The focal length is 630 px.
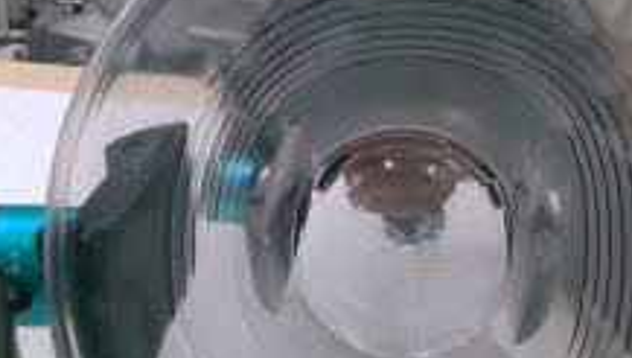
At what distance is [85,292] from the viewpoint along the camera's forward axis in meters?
0.085

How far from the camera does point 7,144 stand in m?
0.445

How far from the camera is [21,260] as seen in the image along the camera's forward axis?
0.273 feet

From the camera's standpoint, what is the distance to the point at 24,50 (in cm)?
275.3

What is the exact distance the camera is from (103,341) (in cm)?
8.5

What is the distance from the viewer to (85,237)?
0.279 ft

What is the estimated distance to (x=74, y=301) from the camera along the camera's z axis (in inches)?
3.30
